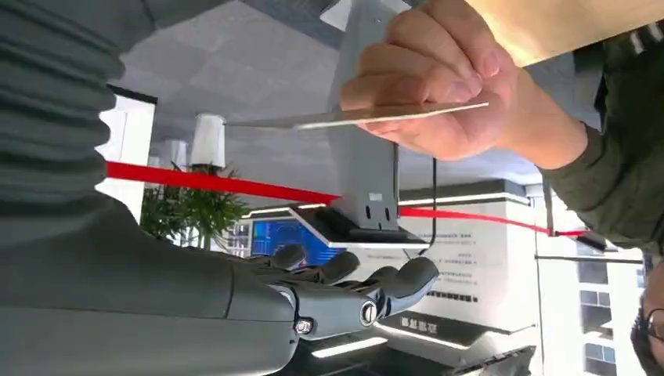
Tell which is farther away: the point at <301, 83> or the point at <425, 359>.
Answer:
The point at <425, 359>
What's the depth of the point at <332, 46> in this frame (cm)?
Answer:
180 centimetres
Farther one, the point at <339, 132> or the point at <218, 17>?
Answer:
The point at <218, 17>
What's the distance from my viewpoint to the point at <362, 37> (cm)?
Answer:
134 centimetres
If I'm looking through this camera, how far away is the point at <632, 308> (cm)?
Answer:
447 centimetres
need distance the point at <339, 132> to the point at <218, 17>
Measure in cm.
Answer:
86 centimetres
